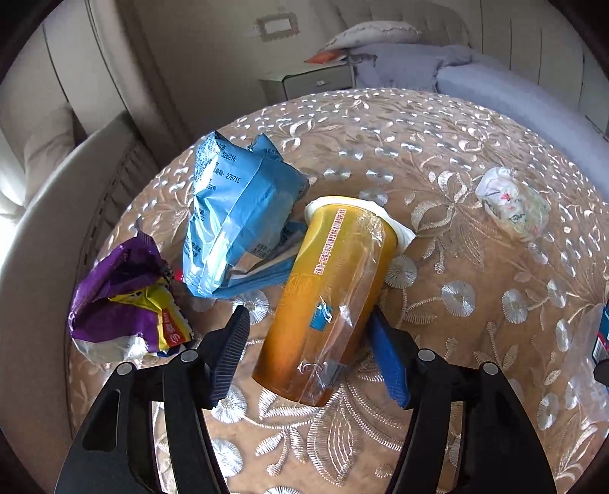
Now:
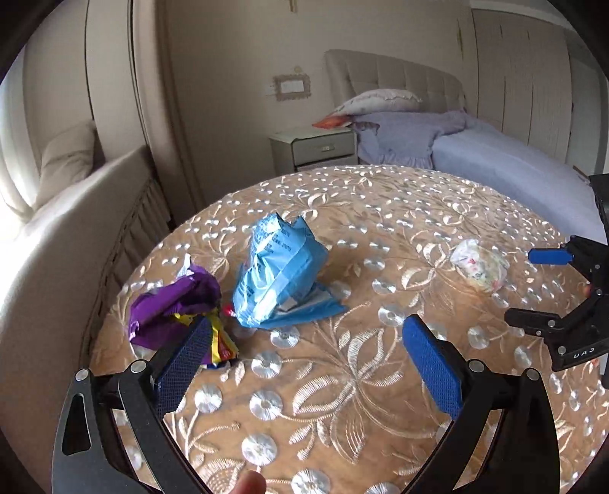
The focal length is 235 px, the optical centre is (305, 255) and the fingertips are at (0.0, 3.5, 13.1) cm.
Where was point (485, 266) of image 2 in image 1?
[524, 205]
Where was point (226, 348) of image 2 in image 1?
[175, 330]
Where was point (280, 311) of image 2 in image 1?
[236, 273]
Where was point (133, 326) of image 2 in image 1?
[71, 318]
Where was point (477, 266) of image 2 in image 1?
[515, 204]
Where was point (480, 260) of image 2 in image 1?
[518, 196]
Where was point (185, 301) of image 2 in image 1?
[118, 277]
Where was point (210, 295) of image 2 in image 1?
[153, 263]
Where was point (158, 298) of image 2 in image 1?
[93, 278]
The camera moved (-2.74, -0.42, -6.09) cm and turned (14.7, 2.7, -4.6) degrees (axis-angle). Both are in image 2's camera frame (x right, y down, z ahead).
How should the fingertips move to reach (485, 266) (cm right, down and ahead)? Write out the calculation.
Same point in image 1: (524, 205)
Lens distortion: too large to triangulate
Estimated depth ≈ 17.5 cm
Right of the camera ≈ 17.1 cm
Down from the camera ≈ 1.1 cm
Offset = (right, down, depth) − fingertips = (17.1, 1.1, 17.5) − (0.0, 3.5, 13.1) = (17.1, -2.4, 4.4) cm
Is that point where the fingertips would close? no
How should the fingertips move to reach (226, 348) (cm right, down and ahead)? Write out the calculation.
Same point in image 1: (175, 330)
Lens distortion: too large to triangulate
Estimated depth ≈ 16.5 cm
Right of the camera ≈ -6.1 cm
Down from the camera ≈ 7.2 cm
Offset = (right, down, depth) − fingertips = (-6.1, 7.2, 16.5) − (0.0, 3.5, 13.1) = (-6.1, 3.7, 3.4) cm
Is that point where the fingertips would close? no
